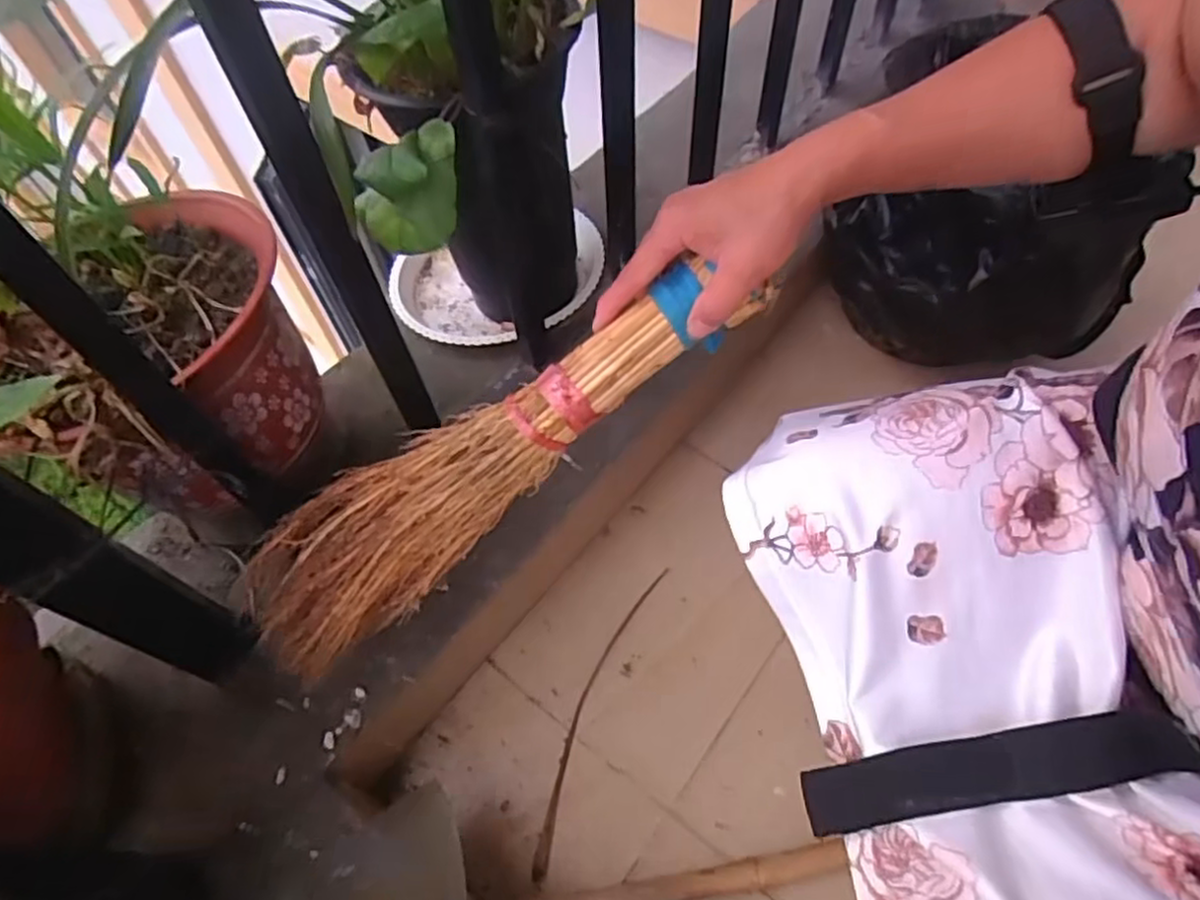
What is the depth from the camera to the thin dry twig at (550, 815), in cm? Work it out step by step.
Opposite edges: (660, 572), (534, 886)
Physical size parallel to the image plane ≈ 29.8 cm
Size in the image = √((660 − 534)² + (886 − 572)²) = 338 px
Focal length ≈ 710 px
Distance = focal length × physical size / size in the image = 710 × 29.8 / 338 = 62.6 cm
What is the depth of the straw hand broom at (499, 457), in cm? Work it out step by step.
Opposite edges: (252, 617), (710, 273)
Physical size parallel to the image plane ≈ 35.6 cm
Size in the image = √((710 − 252)² + (617 − 273)²) = 573 px
Distance = focal length × physical size / size in the image = 710 × 35.6 / 573 = 44.1 cm
